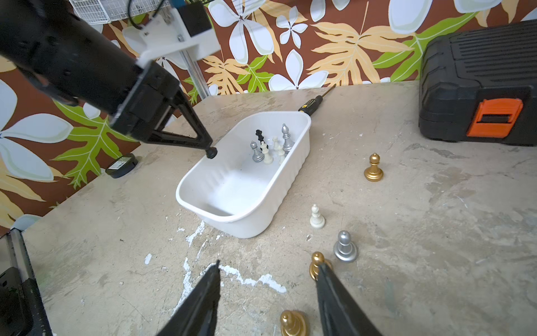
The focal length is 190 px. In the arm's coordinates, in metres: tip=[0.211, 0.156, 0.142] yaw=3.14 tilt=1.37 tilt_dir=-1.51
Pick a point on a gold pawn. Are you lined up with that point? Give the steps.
Gold pawn: pixel (373, 173)
Going straight down, the gripper lands: below the image
Offset right in the image ≈ 0.125 m
Offset up in the image ≈ 0.171 m
Image right, in the arm's axes = (cos(yaw), sin(yaw)) = (cos(3.14), sin(3.14)) = (-1.000, 0.002)
Image up, in the arm's axes = (-sin(yaw), cos(yaw)) = (-0.002, -1.000)
Move = offset right × image right + offset up × image up = 0.125 × (-1.000, 0.002) + 0.171 × (-0.002, -1.000) = (-0.125, -0.171) m
Target = tip + move = (0.211, 0.156) + (-0.125, -0.171) = (0.086, -0.015) m
Length of the move = √((-0.125)² + (-0.171)²) = 0.212 m
Lined up (within 0.02 m)? 0.212 ≥ 0.02, so no
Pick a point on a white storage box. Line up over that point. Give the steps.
White storage box: pixel (233, 190)
Going straight down, the gripper lands: below the image
Offset right in the image ≈ -0.105 m
Offset up in the image ≈ 0.207 m
Image right, in the arm's axes = (cos(yaw), sin(yaw)) = (cos(3.14), sin(3.14)) = (-1.000, 0.002)
Image up, in the arm's axes = (-sin(yaw), cos(yaw)) = (-0.002, -1.000)
Move = offset right × image right + offset up × image up = -0.105 × (-1.000, 0.002) + 0.207 × (-0.002, -1.000) = (0.105, -0.207) m
Target = tip + move = (0.211, 0.156) + (0.105, -0.207) = (0.316, -0.051) m
Length of the move = √(0.105² + (-0.207)²) = 0.232 m
Lined up before moving (within 0.02 m)? 0.232 ≥ 0.02, so no
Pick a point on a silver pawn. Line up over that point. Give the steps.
Silver pawn: pixel (345, 250)
Going straight down, the gripper lands: below the image
Offset right in the image ≈ 0.054 m
Offset up in the image ≈ 0.069 m
Image right, in the arm's axes = (cos(yaw), sin(yaw)) = (cos(3.14), sin(3.14)) = (-1.000, 0.002)
Image up, in the arm's axes = (-sin(yaw), cos(yaw)) = (-0.002, -1.000)
Move = offset right × image right + offset up × image up = 0.054 × (-1.000, 0.002) + 0.069 × (-0.002, -1.000) = (-0.054, -0.069) m
Target = tip + move = (0.211, 0.156) + (-0.054, -0.069) = (0.157, 0.087) m
Length of the move = √((-0.054)² + (-0.069)²) = 0.088 m
Lined up before moving (within 0.02 m)? 0.088 ≥ 0.02, so no
